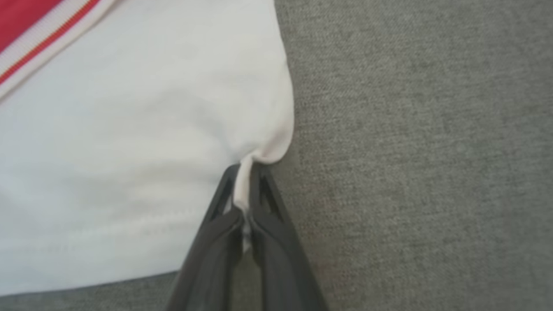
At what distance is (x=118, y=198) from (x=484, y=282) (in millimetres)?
107

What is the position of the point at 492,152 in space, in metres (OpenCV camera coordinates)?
(0.064, -0.001, 0.095)

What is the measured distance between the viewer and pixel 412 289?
8.9 centimetres

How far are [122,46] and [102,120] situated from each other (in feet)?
0.09

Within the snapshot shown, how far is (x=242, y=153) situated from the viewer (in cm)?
9.3

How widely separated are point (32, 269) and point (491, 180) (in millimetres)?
140

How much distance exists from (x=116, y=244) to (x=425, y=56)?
0.11 m

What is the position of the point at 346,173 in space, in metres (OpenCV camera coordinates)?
(0.021, 0.005, 0.095)

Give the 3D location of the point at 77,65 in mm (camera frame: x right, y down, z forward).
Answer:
(-69, -31, 103)

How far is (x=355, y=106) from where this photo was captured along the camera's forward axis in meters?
0.10

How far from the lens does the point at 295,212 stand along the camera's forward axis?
93mm

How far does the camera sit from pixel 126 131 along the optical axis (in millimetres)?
97

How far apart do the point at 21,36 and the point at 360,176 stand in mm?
125

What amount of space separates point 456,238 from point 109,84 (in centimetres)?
11.7

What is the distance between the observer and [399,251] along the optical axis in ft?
0.30

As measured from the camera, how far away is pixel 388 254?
0.296 feet

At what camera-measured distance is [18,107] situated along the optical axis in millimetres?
100

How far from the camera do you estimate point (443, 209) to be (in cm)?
9.2
